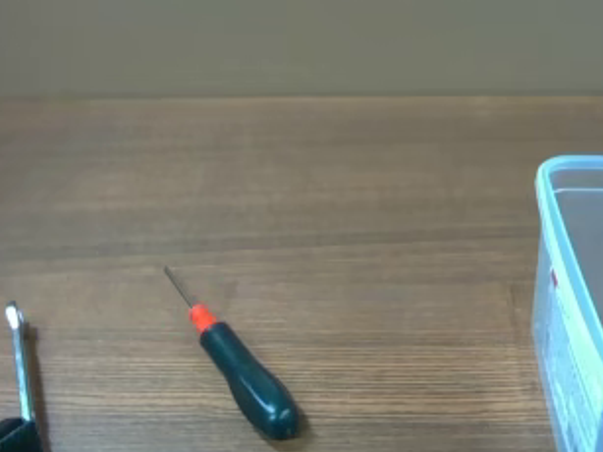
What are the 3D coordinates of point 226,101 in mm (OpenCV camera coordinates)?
(-70, -120, 619)

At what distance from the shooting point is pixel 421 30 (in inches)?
22.84

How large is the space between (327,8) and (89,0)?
0.711 feet

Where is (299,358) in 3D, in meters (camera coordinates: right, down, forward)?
(0.000, 0.069, 0.336)

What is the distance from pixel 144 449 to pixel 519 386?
182 millimetres

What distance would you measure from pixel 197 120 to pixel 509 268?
0.32 meters

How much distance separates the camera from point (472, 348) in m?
0.33

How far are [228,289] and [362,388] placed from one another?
111 millimetres

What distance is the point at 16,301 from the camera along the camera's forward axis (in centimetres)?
39.1

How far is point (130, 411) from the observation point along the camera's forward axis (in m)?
0.32

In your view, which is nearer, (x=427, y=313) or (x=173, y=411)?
(x=173, y=411)

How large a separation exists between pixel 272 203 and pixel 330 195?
0.04 metres

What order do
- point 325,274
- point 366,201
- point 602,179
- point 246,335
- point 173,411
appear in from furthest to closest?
point 366,201
point 325,274
point 246,335
point 173,411
point 602,179

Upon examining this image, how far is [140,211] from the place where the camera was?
46.7 centimetres

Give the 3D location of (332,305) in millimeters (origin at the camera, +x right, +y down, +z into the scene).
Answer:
(19, 46, 370)

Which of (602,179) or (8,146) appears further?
(8,146)

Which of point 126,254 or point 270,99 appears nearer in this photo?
point 126,254

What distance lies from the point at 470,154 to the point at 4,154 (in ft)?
1.27

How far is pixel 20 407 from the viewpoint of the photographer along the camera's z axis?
32.2cm

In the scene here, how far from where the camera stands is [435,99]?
59.9 centimetres

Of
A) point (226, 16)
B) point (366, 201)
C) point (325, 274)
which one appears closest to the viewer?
point (325, 274)

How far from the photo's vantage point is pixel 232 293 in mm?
384

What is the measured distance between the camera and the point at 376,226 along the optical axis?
43.2 cm
